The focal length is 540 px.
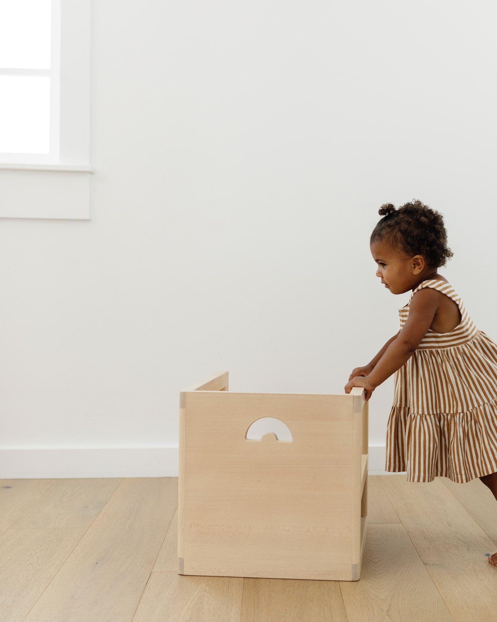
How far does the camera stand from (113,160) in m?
1.34

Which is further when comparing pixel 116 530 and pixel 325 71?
pixel 325 71

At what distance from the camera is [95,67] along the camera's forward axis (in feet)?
4.38

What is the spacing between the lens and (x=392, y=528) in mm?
1033

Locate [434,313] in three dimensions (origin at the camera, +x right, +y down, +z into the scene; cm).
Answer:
(32, 0, 92)

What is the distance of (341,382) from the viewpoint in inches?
53.7

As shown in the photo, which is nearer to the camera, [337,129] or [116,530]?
[116,530]

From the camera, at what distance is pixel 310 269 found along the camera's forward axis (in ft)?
4.46

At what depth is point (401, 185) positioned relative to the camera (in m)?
1.36

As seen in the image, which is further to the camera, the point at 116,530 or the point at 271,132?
the point at 271,132

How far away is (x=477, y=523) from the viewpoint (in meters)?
1.04

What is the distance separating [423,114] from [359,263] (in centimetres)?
41

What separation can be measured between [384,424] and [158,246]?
72 centimetres

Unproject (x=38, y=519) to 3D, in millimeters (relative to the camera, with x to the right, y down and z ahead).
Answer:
(-413, 408, 1063)

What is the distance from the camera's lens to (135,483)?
129cm

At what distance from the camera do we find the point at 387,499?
3.90 ft

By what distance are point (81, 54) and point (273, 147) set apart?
0.52 meters

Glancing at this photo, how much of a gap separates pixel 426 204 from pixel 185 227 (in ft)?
2.01

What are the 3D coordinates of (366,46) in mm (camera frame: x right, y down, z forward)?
(294, -658, 1349)

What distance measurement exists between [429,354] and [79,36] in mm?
1105

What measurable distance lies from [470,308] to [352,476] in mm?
751
